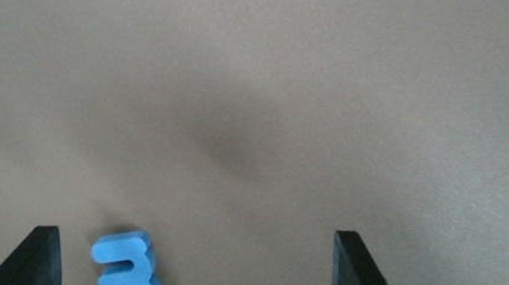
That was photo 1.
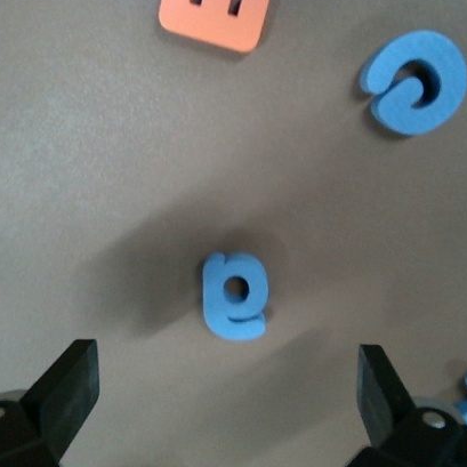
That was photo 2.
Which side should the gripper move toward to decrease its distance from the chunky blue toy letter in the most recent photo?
right
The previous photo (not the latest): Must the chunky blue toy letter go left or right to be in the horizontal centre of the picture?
right
